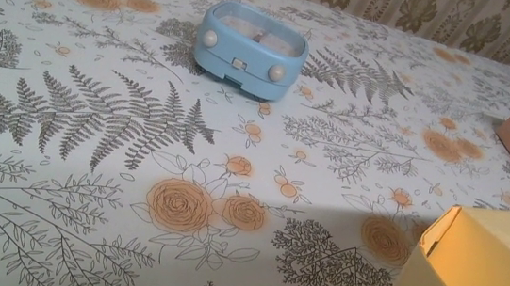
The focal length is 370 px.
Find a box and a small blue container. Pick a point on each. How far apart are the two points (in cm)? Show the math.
Box: pixel (476, 262), depth: about 14.0 cm
Small blue container: pixel (250, 50), depth: about 27.9 cm
Gap in the image plane: about 15.4 cm
Depth gap = 27.9 - 14.0 = 13.9 cm
Total distance = sqrt(gap in the image plane^2 + depth gap^2) = sqrt(15.4^2 + 13.9^2) = 20.7 cm
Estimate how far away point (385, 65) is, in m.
0.461
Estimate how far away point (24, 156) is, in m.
0.208
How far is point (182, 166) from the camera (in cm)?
24.2
